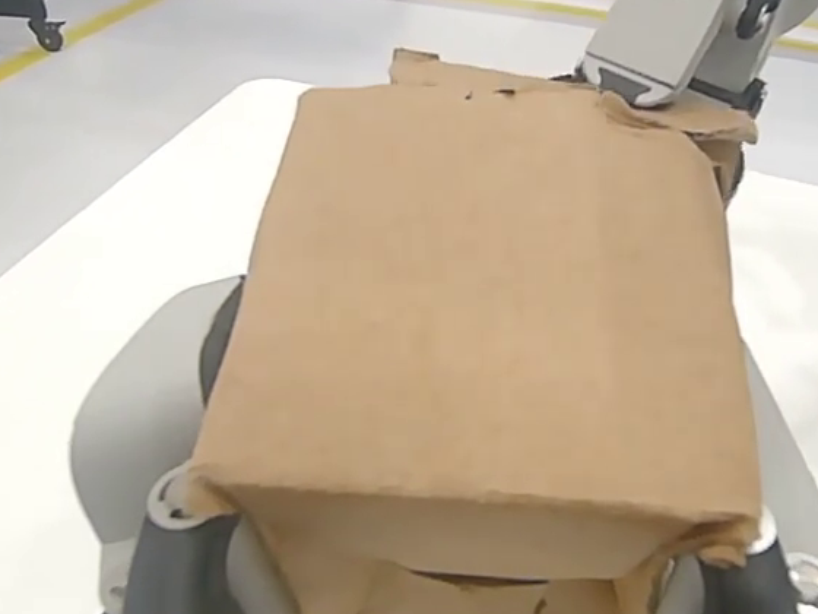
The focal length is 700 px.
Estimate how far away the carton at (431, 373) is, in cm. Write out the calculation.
True span ≈ 7.4 cm
Opposite edges: (229, 336), (757, 435)
Apparent span = √((757 - 229)² + (435 - 336)²) = 537 px
Depth = focal length × true span / apparent span = 700 × 7.4 / 537 = 9.6 cm
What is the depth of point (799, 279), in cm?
48.1
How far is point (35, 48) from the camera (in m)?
2.176
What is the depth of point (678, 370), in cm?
9.8
